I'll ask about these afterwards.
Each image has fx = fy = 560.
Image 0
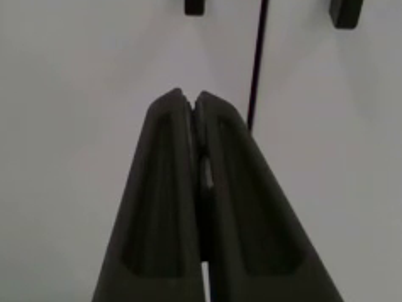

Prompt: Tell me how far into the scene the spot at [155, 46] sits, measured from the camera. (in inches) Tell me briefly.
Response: Maybe 12.9 inches.

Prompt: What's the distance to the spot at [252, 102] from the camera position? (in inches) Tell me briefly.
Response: That's 14.1 inches.

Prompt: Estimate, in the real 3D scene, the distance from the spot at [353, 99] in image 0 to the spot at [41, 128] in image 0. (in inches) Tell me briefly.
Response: My estimate is 8.2 inches.

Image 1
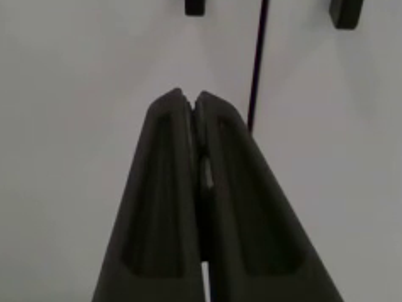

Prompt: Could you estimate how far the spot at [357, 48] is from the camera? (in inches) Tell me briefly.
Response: 13.1 inches, roughly.

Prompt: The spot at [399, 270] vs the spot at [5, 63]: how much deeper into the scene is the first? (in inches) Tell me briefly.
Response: Approximately 5.3 inches.

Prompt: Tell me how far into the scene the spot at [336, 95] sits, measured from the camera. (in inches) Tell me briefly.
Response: The depth is 14.0 inches.

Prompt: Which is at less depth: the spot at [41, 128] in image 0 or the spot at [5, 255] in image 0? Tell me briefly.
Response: Should be the spot at [41, 128] in image 0.

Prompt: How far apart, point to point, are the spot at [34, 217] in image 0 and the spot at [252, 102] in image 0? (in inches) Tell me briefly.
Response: Looks like 8.0 inches.

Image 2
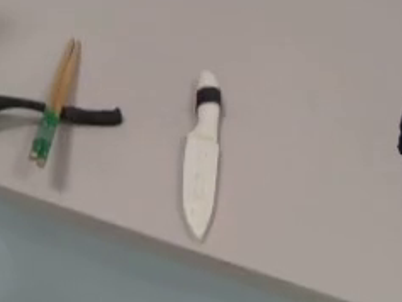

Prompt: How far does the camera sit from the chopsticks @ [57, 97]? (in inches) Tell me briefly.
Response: 18.5 inches.

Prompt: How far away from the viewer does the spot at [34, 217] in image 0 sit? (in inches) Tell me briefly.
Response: Depth: 17.1 inches.

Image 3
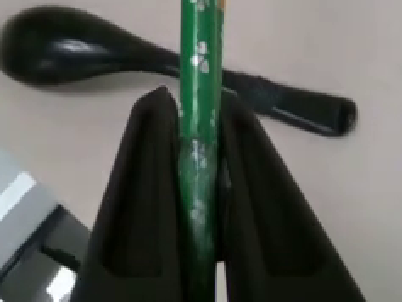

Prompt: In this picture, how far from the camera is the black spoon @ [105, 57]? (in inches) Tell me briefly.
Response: Somewhere near 8.9 inches.

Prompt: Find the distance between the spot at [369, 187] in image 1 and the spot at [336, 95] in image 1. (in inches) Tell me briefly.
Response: Around 3.5 inches.

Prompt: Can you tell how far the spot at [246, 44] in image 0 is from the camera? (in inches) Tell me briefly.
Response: The depth is 12.9 inches.

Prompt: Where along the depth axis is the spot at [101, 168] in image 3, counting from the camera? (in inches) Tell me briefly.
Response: Estimated at 9.4 inches.

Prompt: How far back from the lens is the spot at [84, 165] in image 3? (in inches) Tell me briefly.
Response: About 9.3 inches.

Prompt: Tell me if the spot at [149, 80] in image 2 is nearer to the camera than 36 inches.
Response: yes

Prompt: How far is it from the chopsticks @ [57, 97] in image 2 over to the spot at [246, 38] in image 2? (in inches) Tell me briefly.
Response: I get 9.4 inches.

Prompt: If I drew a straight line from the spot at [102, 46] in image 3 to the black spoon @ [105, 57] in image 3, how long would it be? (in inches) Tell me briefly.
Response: My estimate is 0.2 inches.

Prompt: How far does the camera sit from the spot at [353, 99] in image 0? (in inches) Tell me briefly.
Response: Estimated at 14.0 inches.

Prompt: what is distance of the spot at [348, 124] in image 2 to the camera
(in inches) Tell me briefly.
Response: The spot at [348, 124] in image 2 sits about 19.6 inches away.

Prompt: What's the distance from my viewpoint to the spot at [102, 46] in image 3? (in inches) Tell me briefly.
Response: About 8.9 inches.

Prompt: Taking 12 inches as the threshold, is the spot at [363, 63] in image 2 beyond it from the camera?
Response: yes

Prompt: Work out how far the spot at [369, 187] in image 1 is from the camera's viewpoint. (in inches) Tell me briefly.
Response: Depth: 16.1 inches.

